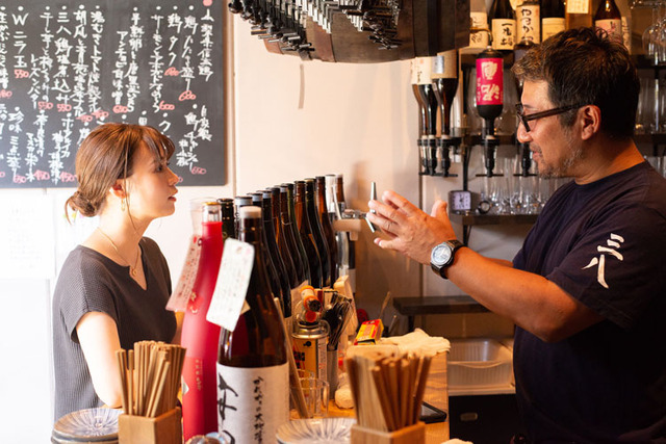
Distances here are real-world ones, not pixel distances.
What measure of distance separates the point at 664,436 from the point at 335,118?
2023 mm

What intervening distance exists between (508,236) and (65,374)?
6.85 ft

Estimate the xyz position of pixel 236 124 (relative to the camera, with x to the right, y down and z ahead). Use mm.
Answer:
(-449, -456, 3203)

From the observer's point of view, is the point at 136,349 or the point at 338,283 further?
the point at 338,283

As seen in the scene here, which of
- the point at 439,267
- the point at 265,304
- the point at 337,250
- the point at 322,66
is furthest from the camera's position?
the point at 322,66

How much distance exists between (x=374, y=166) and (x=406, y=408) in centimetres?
241

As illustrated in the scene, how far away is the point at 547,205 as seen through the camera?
1.90 m

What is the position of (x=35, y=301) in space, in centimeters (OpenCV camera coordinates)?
(-140, 37, 324)

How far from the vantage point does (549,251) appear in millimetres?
1767

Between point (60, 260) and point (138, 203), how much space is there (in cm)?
140

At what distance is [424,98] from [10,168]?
194 cm

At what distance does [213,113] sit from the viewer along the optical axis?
3195 mm

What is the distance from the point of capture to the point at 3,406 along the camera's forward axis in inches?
129

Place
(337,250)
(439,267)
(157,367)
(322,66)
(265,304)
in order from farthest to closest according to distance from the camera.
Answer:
(322,66) > (337,250) > (439,267) > (265,304) > (157,367)

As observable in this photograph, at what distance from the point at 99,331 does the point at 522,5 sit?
213 cm

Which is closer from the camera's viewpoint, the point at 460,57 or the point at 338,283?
the point at 338,283

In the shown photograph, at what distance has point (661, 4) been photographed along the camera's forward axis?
287cm

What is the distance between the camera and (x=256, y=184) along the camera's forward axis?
319 cm

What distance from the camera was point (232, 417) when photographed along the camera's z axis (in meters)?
0.95

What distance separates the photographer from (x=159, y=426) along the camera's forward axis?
0.89m

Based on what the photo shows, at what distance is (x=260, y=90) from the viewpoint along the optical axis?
3.19 meters

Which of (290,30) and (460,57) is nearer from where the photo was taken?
(290,30)

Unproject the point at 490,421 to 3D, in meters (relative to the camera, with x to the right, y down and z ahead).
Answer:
(0.64, 0.81, 2.79)
